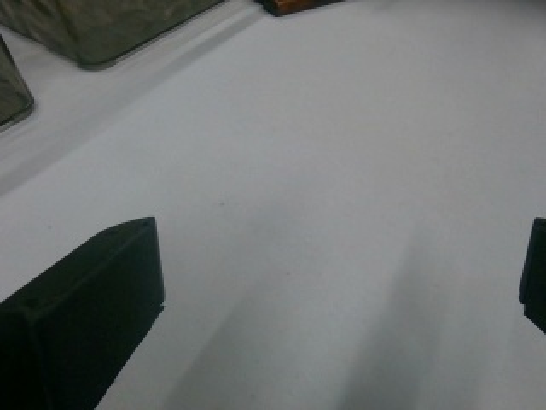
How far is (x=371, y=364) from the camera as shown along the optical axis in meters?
0.118

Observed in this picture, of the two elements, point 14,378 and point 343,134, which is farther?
point 343,134

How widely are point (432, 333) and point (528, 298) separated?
55 mm

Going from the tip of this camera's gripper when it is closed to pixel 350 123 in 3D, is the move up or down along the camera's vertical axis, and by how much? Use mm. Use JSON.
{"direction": "up", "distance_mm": 49}

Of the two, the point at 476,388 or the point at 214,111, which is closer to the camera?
the point at 476,388

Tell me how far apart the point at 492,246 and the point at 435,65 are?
0.446 feet

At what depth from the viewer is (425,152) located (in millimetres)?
180

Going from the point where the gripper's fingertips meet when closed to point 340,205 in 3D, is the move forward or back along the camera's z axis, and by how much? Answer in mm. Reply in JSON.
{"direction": "forward", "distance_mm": 45}

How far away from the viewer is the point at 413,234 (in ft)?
0.490

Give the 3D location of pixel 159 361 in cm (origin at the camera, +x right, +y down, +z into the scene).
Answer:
(-3.4, 4.8, 11.6)

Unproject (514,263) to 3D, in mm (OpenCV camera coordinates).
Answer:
(100, 24, 144)

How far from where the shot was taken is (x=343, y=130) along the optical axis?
186 millimetres

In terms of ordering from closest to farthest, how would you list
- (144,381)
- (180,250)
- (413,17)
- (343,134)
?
(144,381) < (180,250) < (343,134) < (413,17)

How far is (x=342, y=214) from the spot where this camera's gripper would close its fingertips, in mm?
43

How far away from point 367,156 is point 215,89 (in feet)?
0.284

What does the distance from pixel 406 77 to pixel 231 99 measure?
109 millimetres

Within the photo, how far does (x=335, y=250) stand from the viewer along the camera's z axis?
0.470ft

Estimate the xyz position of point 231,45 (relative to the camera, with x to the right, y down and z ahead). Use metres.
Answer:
(-0.024, -0.096, 0.225)

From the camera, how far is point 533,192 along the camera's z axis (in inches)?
6.64

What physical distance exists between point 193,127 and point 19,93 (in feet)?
0.240

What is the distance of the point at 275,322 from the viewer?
0.410 ft

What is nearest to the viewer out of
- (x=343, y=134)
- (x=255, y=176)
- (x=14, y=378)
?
(x=14, y=378)

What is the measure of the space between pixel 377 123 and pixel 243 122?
7.0 cm

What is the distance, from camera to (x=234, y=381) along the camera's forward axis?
0.113 metres

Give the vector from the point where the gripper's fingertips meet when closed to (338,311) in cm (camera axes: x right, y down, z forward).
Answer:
(0.3, 3.0, 1.6)

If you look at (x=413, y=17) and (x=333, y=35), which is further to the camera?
(x=413, y=17)

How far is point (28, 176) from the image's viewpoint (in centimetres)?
15.6
